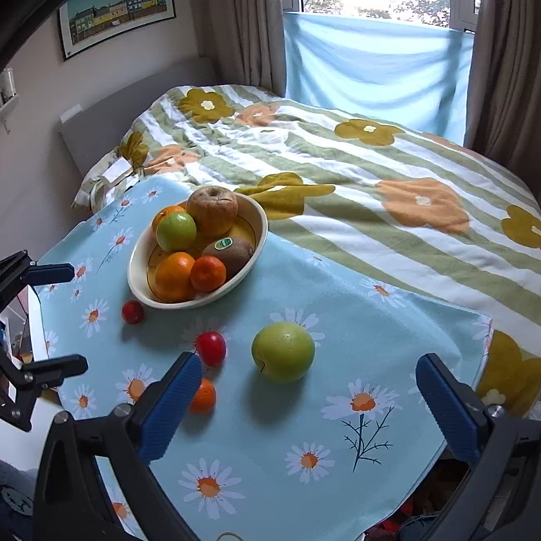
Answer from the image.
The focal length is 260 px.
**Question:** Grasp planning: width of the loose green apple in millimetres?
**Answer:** 54

